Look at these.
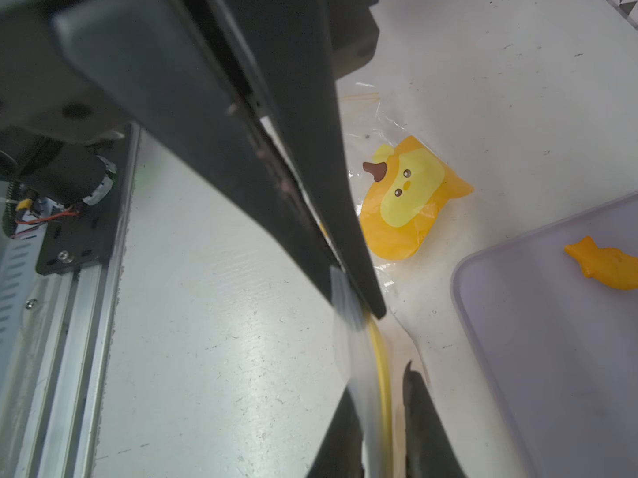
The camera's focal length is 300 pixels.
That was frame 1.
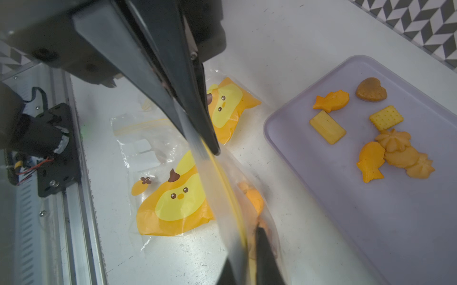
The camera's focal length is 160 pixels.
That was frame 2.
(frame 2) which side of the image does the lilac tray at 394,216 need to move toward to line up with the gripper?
left

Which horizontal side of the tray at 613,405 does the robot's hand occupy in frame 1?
left

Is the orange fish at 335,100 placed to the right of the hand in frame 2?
yes

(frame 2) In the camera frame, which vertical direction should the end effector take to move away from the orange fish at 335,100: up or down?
down

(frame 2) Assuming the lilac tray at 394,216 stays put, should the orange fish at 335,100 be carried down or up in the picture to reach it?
down

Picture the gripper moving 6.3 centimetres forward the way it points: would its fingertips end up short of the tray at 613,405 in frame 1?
yes

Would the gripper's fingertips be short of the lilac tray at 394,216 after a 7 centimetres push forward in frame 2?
yes

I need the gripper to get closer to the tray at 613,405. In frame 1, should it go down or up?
down

